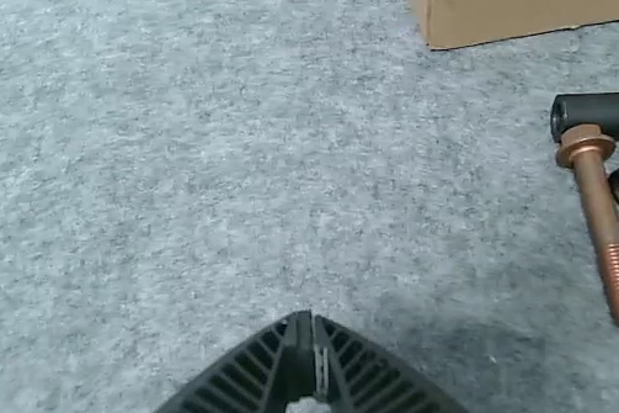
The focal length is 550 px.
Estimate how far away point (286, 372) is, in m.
0.117
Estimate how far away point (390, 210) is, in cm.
21.3
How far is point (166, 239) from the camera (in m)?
0.214
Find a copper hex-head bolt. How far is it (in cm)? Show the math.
Location: (587, 147)
Edge pixels: (581, 125), (615, 321)
Apparent size = √((615 − 581)² + (321 − 125)²) = 199 px
Actual size ≈ 7.3 cm
Depth = focal length × actual size / apparent size = 550 × 7.3 / 199 = 20.2 cm
